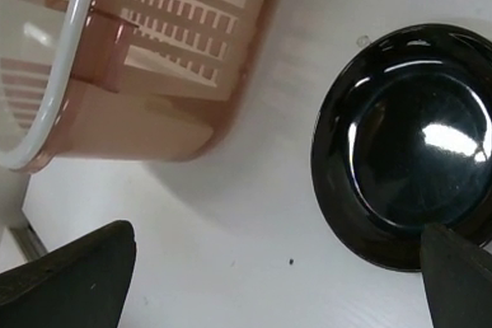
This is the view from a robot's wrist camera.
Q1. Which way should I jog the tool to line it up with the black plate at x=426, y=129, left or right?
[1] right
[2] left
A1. 1

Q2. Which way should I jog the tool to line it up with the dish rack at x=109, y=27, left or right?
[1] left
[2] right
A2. 1

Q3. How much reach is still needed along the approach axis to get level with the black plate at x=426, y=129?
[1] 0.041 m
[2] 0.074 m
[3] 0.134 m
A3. 3

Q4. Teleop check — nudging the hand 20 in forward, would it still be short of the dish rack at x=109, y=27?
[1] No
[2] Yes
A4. 1

